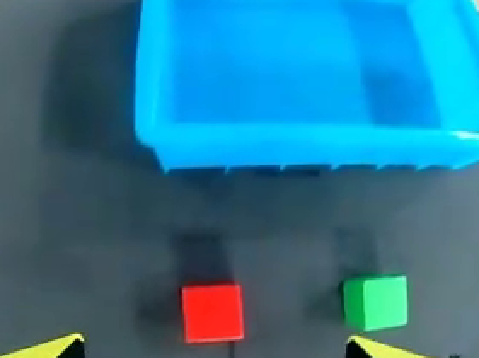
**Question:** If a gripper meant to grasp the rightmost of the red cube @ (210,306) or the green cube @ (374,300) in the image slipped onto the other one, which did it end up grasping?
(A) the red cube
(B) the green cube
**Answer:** (A)

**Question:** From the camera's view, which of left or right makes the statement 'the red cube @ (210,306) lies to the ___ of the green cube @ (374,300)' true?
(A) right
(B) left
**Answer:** (B)

